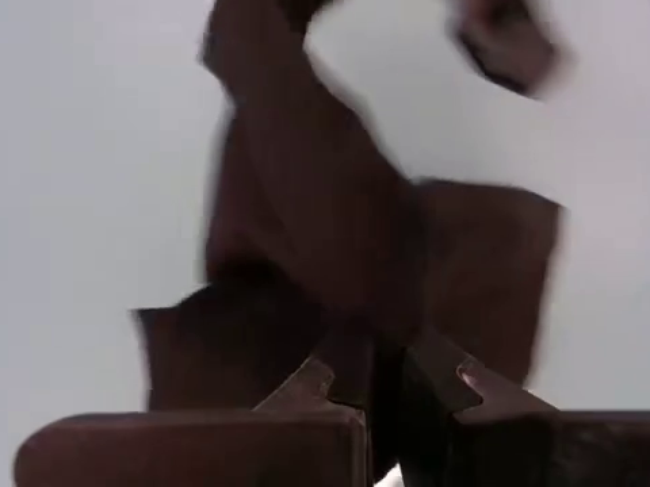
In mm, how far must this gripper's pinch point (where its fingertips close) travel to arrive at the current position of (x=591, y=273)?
288

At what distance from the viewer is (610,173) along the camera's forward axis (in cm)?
34.5

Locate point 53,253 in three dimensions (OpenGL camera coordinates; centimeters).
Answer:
(-17.7, -0.7, -28.8)

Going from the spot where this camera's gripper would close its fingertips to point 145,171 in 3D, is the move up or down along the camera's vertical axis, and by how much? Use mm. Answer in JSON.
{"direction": "up", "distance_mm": 70}

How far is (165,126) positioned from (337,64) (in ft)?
0.446

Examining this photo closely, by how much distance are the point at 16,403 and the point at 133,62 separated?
0.238 metres

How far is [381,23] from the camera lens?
1.140 feet

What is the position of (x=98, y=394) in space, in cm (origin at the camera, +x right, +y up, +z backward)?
(-14.1, -9.4, -27.5)

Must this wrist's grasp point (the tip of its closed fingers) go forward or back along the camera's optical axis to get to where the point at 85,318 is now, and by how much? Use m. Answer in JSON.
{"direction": "forward", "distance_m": 0.173}

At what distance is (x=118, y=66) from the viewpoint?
31.6 centimetres

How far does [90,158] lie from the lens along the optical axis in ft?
0.991

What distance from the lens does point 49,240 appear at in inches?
11.40

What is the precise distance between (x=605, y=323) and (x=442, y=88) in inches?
8.59

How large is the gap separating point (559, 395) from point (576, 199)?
150mm

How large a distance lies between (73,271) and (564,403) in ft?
1.140

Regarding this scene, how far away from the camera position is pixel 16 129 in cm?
30.0

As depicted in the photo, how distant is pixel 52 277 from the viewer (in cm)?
28.5

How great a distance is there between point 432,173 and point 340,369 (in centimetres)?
27.8

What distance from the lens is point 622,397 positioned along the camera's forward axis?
31.0 centimetres

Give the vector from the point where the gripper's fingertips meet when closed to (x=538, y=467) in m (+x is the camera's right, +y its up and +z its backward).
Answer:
(0.006, 0.000, 0.071)

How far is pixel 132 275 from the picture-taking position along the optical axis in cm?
29.1

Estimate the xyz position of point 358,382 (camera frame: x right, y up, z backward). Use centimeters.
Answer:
(0.5, -2.1, -6.6)
